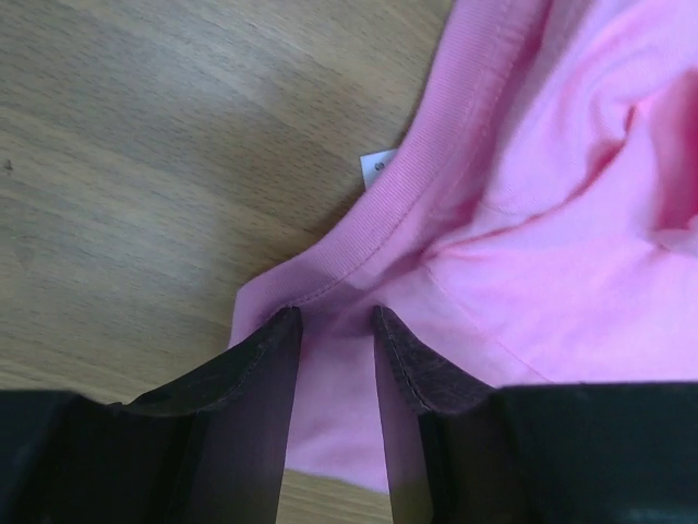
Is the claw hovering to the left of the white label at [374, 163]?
Yes.
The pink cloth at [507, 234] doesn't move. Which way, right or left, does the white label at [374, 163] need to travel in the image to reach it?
right
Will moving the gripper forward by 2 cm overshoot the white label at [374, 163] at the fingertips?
No.
